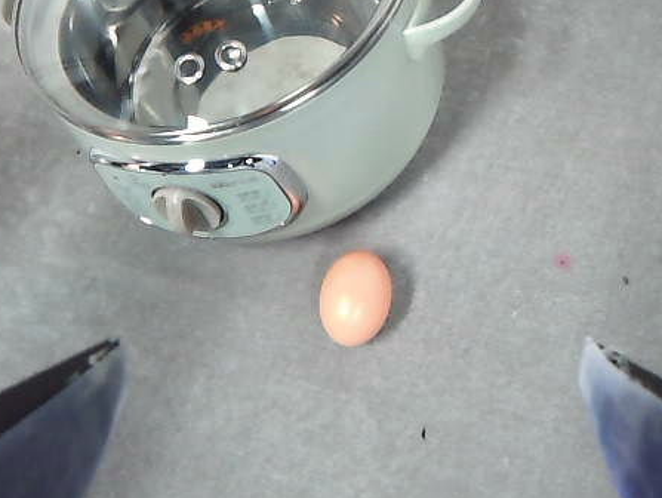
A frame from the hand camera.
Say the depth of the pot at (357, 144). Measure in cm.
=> It's about 37.4 cm away.
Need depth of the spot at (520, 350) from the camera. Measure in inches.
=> Somewhere near 15.1 in.
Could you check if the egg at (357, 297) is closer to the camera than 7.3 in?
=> No
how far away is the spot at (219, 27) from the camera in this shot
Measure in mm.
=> The spot at (219, 27) sits about 480 mm away.
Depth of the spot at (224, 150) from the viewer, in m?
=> About 0.344 m from the camera.
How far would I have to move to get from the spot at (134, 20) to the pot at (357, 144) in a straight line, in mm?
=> Estimated: 189 mm.
